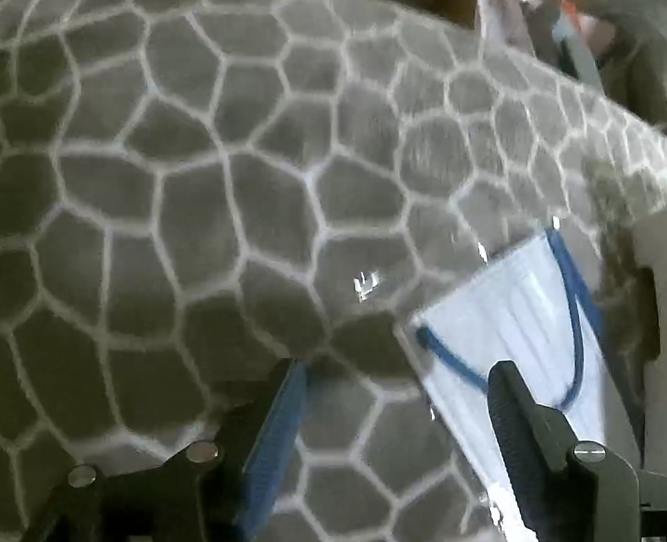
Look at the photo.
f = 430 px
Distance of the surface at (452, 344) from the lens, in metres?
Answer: 0.142 m or so.
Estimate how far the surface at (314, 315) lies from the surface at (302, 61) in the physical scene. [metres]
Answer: Best guess: 0.096 m.
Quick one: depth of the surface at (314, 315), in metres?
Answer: 0.131 m.
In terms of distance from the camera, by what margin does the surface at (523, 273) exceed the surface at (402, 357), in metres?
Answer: The surface at (523, 273) sits 0.024 m further back.
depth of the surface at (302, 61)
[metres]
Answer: About 0.151 m.
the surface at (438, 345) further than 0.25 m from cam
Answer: No
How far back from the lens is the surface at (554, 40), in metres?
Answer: The camera is 0.469 m from the surface at (554, 40).
